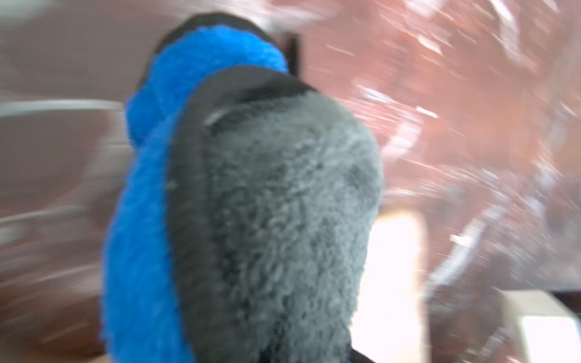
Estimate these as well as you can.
**Question:** Which one's further back, pixel (x=442, y=170) or pixel (x=25, y=7)? Tell me briefly.
**Answer:** Pixel (x=442, y=170) is more distant.

**Question:** Estimate the camera's range to pixel (x=557, y=318). Tell me briefly.
**Answer:** Somewhere near 0.141 m.

**Question:** Could you estimate how far pixel (x=525, y=108) is from the camera? Tell me briefly.
**Answer:** Its depth is about 0.237 m.

**Question:** Depth of pixel (x=395, y=268) from the viewer? Tell me briefly.
**Answer:** About 0.193 m from the camera.

**Question:** Which of these is closer to the viewer: pixel (x=381, y=295) or pixel (x=80, y=72)? Tell me briefly.
**Answer:** Should be pixel (x=80, y=72).

**Question:** What's the 3D distance pixel (x=381, y=295) to pixel (x=80, y=72)? Tell me briefly.
**Answer:** Roughly 0.211 m in a straight line.

